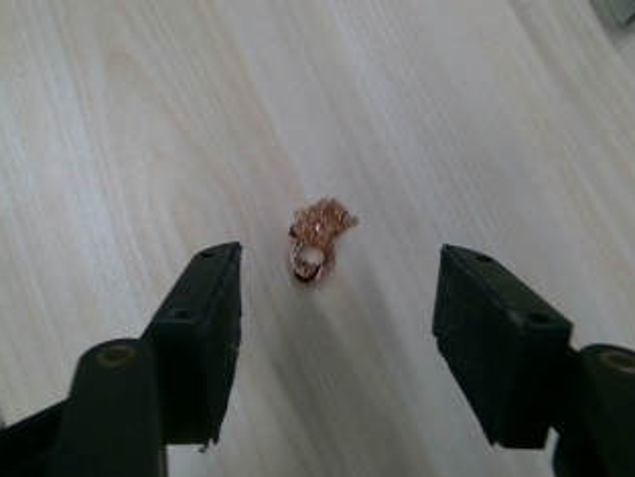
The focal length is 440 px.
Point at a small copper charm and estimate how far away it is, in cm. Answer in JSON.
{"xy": [323, 220], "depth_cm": 13.2}
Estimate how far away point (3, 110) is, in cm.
13.6
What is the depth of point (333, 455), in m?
0.128
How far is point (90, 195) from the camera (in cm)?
13.4
